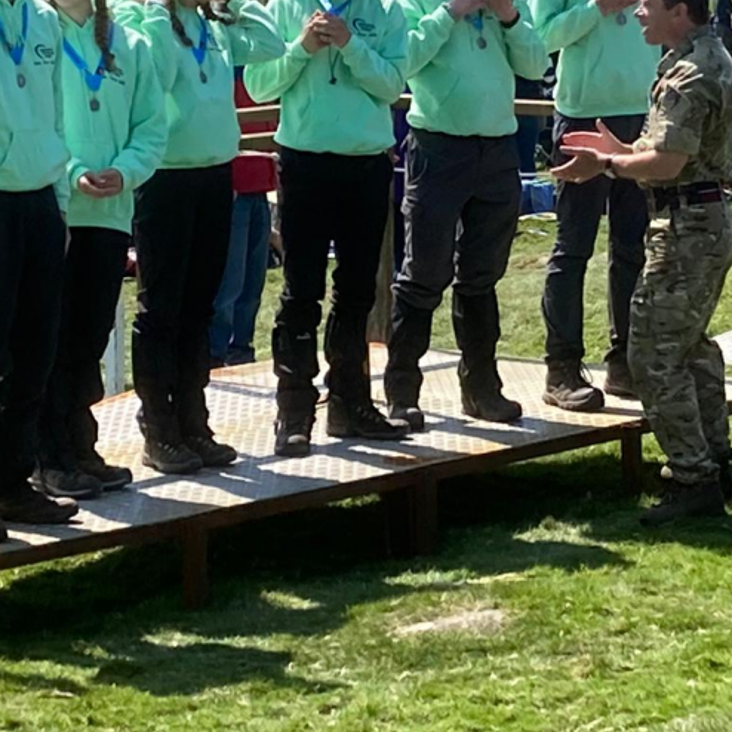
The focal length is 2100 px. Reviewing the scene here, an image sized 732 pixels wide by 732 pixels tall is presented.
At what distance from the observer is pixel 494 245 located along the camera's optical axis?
311 inches

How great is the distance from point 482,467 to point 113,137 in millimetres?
1900

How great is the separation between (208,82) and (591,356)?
466cm

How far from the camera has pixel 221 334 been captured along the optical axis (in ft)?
33.9

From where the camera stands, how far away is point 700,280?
730 centimetres

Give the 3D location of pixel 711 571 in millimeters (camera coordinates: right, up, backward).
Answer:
(1111, -659, -6789)

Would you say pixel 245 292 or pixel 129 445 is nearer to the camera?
pixel 129 445

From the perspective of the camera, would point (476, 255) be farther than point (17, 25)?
Yes

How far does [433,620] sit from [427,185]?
1.89 meters

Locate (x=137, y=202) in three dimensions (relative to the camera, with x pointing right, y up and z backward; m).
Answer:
(-0.79, 0.56, -7.21)

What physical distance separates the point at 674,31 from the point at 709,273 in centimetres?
85

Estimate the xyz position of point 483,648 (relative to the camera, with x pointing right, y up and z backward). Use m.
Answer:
(0.34, -0.82, -6.18)

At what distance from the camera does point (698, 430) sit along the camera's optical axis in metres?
7.54

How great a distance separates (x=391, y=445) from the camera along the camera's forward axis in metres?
7.88

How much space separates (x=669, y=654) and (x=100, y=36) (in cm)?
270

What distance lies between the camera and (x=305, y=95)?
7.32 m

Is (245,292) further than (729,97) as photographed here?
Yes

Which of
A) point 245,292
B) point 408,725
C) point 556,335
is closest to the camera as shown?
point 408,725

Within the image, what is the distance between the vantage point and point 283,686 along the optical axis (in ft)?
19.7

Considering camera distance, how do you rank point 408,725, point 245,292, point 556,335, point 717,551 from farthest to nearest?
point 245,292
point 556,335
point 717,551
point 408,725

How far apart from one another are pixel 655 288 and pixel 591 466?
1.67 meters

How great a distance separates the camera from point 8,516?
672cm

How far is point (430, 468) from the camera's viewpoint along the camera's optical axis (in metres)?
7.52
